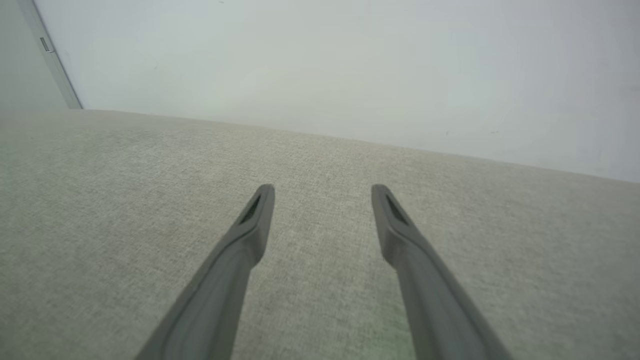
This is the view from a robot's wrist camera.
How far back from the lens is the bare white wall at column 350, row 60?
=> Looks like 0.41 m.
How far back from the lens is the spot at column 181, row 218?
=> Looks like 0.16 m.
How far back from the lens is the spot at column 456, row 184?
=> Looks like 0.21 m.
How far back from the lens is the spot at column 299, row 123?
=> Looks like 0.50 m.
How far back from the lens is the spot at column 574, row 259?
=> Looks like 0.14 m.
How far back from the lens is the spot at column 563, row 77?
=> Looks like 0.33 m.
